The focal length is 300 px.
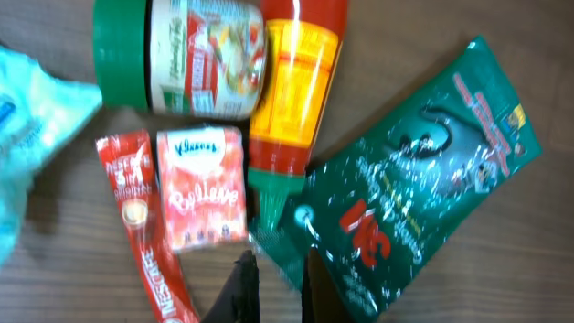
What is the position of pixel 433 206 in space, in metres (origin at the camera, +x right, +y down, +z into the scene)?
(0.133, 0.040, 0.265)

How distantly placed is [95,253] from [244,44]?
165mm

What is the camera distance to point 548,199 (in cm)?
34.2

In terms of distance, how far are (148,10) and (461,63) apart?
265 mm

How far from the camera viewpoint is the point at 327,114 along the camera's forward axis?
24.8 cm

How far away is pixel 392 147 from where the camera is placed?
25.3cm

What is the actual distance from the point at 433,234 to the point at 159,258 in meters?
0.228

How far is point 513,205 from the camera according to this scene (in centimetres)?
32.3

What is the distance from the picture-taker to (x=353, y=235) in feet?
0.796

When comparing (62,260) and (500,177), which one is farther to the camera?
(500,177)

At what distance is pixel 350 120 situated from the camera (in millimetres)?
255

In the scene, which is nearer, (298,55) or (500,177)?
(298,55)

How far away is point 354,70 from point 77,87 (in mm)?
202

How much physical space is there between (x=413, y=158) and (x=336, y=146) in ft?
0.230

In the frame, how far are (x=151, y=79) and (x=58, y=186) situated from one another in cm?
10.2

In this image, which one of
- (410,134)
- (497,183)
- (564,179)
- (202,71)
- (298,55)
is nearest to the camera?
(202,71)

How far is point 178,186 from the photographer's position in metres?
0.186

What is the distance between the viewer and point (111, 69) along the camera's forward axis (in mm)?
143

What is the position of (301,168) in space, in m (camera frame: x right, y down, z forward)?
(0.010, 0.005, 0.201)

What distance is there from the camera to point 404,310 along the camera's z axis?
279 millimetres

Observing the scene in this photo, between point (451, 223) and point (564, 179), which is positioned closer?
point (451, 223)

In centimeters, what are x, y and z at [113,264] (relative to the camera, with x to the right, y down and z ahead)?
(-11.6, 6.9, 19.8)

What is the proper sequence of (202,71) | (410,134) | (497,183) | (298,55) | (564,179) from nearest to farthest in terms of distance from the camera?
1. (202,71)
2. (298,55)
3. (410,134)
4. (497,183)
5. (564,179)
